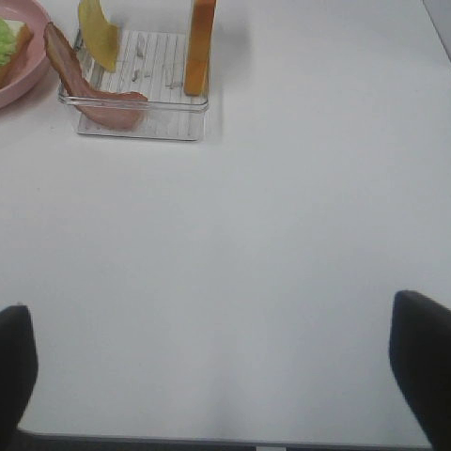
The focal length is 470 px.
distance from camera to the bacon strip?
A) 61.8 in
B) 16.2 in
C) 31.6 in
B
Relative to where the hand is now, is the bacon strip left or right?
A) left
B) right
A
